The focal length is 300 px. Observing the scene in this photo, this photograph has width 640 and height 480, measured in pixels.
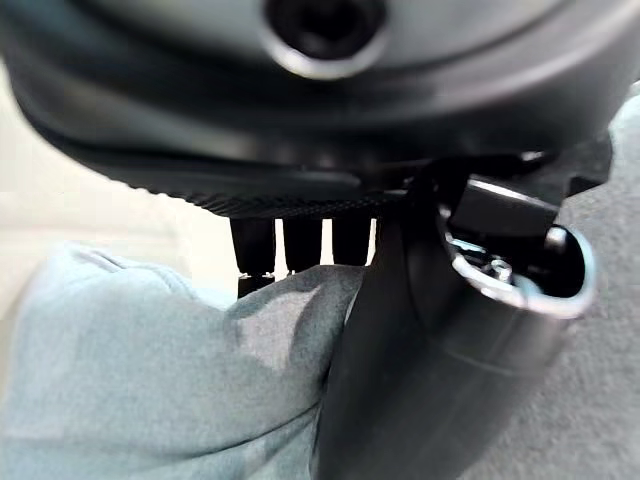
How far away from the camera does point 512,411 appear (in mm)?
69

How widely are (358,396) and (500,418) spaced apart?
1.33 inches

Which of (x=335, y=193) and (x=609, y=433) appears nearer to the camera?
(x=335, y=193)

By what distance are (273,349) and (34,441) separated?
10.0 centimetres

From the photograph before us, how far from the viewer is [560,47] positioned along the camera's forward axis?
4.5 centimetres

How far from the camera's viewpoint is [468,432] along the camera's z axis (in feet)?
0.23

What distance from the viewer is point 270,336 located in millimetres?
83

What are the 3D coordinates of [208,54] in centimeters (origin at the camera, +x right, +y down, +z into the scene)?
(-1.9, -3.0, 4.6)

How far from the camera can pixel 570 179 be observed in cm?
6.5

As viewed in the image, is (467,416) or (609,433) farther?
(609,433)

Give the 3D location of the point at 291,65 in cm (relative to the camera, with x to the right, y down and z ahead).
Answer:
(-0.7, -2.9, 4.7)

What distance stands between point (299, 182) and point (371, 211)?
0.093 ft

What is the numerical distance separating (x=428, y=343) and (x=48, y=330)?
0.454 ft

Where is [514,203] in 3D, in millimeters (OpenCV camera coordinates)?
(35, -9, 59)

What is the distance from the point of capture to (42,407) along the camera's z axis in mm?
106

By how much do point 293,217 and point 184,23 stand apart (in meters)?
0.05

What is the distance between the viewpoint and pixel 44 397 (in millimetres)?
107

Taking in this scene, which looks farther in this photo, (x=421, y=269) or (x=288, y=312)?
(x=288, y=312)

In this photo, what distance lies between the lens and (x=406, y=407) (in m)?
0.07

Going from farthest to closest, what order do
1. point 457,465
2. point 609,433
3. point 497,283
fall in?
point 609,433 > point 457,465 > point 497,283

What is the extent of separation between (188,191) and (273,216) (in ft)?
0.08

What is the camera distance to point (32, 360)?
4.48 inches

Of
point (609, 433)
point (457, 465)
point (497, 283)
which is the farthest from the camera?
point (609, 433)
